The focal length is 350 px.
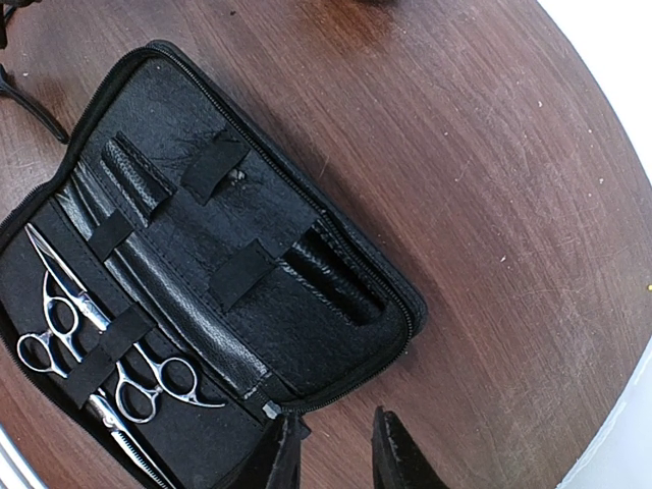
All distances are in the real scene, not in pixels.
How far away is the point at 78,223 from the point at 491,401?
316mm

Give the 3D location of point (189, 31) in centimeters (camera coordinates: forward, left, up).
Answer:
(21.2, 10.6, 15.9)

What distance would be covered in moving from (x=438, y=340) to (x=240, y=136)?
0.591 feet

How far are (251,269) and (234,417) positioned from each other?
0.092 m

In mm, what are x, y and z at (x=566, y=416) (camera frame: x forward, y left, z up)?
(247, -224, -165)

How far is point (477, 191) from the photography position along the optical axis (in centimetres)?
24.8

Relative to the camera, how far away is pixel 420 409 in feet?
0.707

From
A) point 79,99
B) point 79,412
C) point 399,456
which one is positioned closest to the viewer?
point 399,456

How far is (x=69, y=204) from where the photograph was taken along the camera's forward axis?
0.573ft

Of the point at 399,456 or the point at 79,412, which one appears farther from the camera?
the point at 79,412

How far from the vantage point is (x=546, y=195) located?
267 millimetres

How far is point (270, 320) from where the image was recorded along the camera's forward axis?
0.586ft

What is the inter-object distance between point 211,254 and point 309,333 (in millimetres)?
67

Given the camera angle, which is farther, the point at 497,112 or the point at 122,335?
the point at 497,112

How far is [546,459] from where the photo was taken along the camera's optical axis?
0.236 m

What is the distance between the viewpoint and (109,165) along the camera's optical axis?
6.69 inches

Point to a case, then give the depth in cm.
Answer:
(194, 245), 17.7 cm

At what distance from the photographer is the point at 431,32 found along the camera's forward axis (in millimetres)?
262
